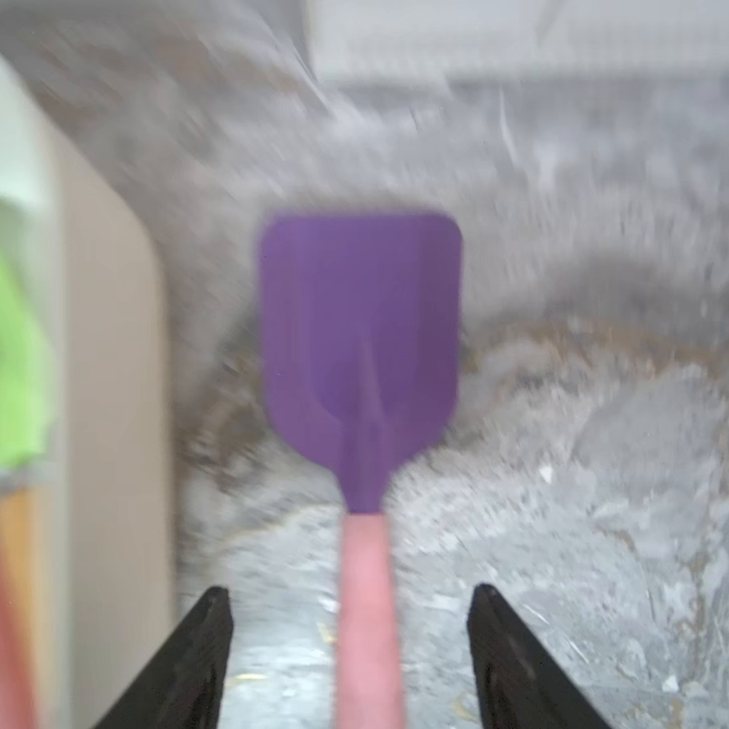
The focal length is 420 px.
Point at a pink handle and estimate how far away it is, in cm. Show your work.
Pixel: (371, 717)
Edges: (338, 633), (397, 633)
Size in the image = 397 - 338 = 59 px
Real size: about 2.1 cm
Depth = focal length * real size / size in the image = 420 * 2.1 / 59 = 14.9 cm
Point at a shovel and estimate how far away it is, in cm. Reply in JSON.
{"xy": [359, 275], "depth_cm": 15.8}
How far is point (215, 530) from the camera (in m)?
0.16
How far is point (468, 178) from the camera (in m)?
0.17
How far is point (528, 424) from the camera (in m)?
0.16
